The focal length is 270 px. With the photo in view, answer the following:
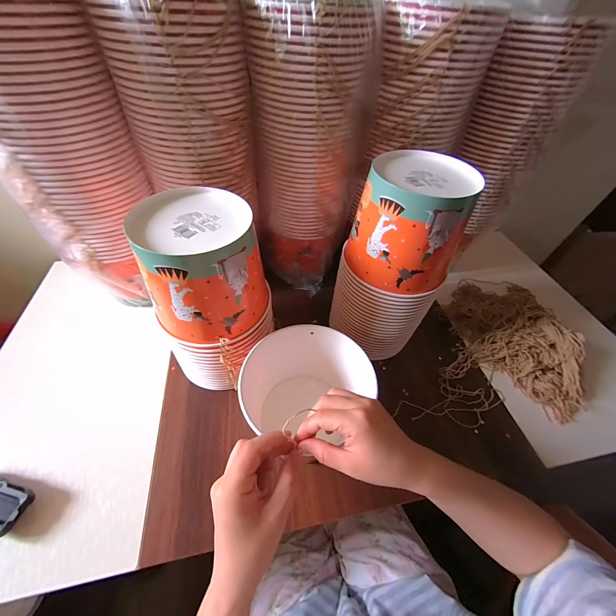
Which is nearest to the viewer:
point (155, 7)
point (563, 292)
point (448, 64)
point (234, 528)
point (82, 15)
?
point (234, 528)

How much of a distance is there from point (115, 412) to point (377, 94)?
0.634 meters

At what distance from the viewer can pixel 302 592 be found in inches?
16.12

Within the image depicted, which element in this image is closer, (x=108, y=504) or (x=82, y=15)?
(x=82, y=15)

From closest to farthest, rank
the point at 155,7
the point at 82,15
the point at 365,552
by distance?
the point at 155,7 < the point at 82,15 < the point at 365,552

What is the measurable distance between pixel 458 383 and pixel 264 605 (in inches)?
18.23

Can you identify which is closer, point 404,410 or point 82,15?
point 82,15

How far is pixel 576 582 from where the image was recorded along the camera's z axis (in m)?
0.236

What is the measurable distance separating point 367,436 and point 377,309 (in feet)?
0.869

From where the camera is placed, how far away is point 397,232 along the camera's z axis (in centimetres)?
31.8

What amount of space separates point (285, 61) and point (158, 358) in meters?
0.525

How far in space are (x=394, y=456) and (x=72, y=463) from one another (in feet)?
1.420

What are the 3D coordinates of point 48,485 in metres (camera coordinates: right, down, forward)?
(-0.339, 0.231, 0.350)

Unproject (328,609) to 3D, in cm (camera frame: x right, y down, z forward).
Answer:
(3.1, 45.2, 40.1)

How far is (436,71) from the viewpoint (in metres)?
0.341

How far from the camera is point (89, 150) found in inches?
13.15

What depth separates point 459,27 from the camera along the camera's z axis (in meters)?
0.312

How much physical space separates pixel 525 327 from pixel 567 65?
1.305 ft

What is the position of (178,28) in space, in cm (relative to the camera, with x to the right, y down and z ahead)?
(-13.1, -28.3, 27.1)

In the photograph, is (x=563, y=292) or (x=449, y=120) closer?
(x=449, y=120)

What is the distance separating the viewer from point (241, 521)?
207 mm

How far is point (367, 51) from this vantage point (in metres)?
0.320

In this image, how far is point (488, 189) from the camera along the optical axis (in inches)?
19.32
